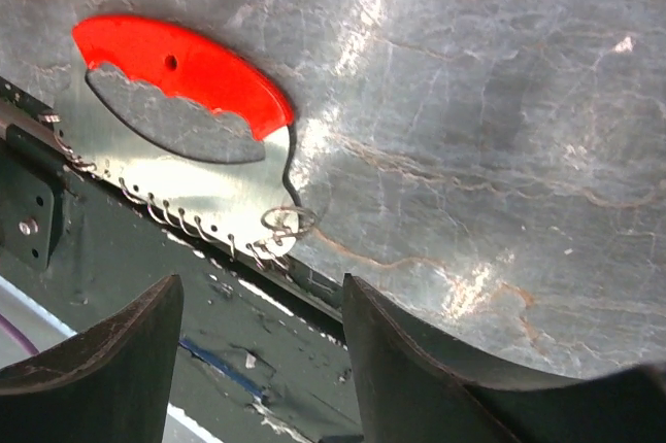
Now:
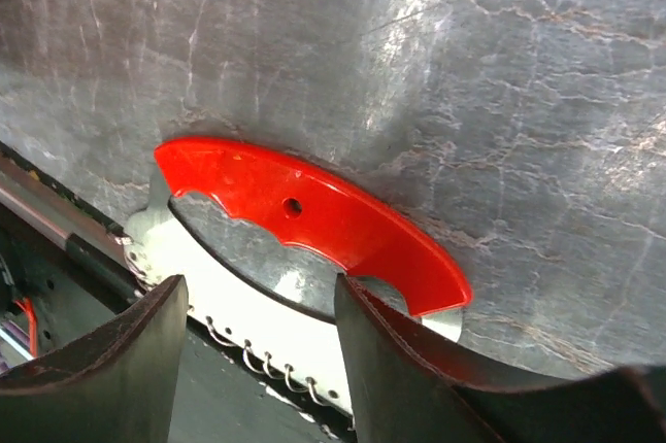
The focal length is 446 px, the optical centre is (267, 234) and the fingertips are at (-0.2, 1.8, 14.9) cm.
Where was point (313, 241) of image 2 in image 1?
[189, 91]
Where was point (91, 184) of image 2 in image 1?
[25, 73]
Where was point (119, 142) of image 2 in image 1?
[45, 30]
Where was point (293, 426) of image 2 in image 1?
[188, 264]
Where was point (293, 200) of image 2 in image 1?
[172, 57]
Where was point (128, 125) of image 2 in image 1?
[52, 13]
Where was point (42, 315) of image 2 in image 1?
out of view
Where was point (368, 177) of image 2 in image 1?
[221, 31]
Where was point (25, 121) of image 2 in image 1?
out of view
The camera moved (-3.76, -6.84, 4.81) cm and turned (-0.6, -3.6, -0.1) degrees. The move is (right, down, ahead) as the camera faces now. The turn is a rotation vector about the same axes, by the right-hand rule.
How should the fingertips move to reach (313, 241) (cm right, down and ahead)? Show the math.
Match in image 1: (189, 91)
Lens distortion: small
Corrected for the turn = (189, 91) rotated by (0.6, 3.6, 0.1) degrees = (218, 87)
Disparity in y = 87 - 241 = -154 px
Pixels from centre = 87 - 234 = -147 px
Depth = (focal length * move down - pixels from centre * move ahead) / disparity = (446 * (-6.84) - (-147) * 4.81) / (-154) = (-3050.64 - (-707.07)) / (-154) = -2343.57 / (-154) = 15.2 cm
Right of the camera = (x - centre x) * depth / focal length = (313 - 267) * 15.2 / 446 = 1.6 cm
Down from the camera = (y - centre y) * depth / focal length = (241 - 234) * 15.2 / 446 = 0.2 cm
From the fingertips = (right, down, depth) - fingertips = (1.6, 0.2, 15.2) - (-0.2, 1.8, 14.9) = (1.8, -1.6, 0.3) cm
Between the fingers? maybe
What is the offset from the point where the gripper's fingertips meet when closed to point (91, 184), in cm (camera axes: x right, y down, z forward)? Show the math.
Match in image 1: (25, 73)
Lens distortion: small
Corrected for the turn = (25, 73) rotated by (0.6, 3.6, 0.1) degrees = (60, 72)
Disparity in y = 72 - 184 = -112 px
Pixels from centre = 72 - 234 = -162 px
Depth = (focal length * move down - pixels from centre * move ahead) / disparity = (446 * (-6.84) - (-162) * 4.81) / (-112) = (-3050.64 - (-779.22)) / (-112) = -2271.42 / (-112) = 20.3 cm
Right of the camera = (x - centre x) * depth / focal length = (91 - 267) * 20.3 / 446 = -8.0 cm
Down from the camera = (y - centre y) * depth / focal length = (184 - 234) * 20.3 / 446 = -2.3 cm
From the fingertips = (right, down, depth) - fingertips = (-8.0, -2.3, 20.3) - (-0.2, 1.8, 14.9) = (-7.8, -4.1, 5.4) cm
Between the fingers? no
